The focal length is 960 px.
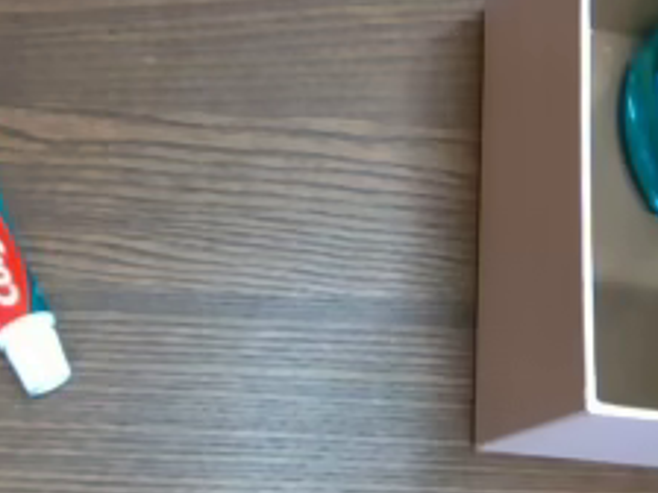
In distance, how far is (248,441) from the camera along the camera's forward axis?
1.104 feet

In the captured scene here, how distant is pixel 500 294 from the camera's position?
33.8 cm

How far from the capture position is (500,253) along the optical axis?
0.342 metres

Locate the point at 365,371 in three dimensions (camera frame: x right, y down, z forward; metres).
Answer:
(0.013, 0.046, 0.351)

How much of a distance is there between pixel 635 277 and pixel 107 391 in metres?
0.207

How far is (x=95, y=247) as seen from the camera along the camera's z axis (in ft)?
1.142

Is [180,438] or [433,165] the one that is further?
[433,165]

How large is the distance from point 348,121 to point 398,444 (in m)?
0.127

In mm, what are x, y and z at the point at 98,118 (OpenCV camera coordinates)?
(-88, -49, 363)

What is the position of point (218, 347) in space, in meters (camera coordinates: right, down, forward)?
(-0.040, 0.037, 0.345)

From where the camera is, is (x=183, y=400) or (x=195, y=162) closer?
(x=183, y=400)

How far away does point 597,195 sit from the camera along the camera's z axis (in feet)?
1.269

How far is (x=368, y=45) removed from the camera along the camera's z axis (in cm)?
39.2

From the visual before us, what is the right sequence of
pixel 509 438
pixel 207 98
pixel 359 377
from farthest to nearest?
pixel 207 98
pixel 359 377
pixel 509 438

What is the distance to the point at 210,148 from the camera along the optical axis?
14.47 inches

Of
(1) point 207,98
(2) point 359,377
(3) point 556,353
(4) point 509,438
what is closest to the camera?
(3) point 556,353

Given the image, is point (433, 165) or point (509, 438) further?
point (433, 165)

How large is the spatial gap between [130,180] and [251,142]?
0.160 ft

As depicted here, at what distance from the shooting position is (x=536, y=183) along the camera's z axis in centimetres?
31.5

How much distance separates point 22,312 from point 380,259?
5.23 inches

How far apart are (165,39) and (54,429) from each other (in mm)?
157

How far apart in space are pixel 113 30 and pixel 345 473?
0.632ft

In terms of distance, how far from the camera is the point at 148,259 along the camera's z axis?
35.0 cm
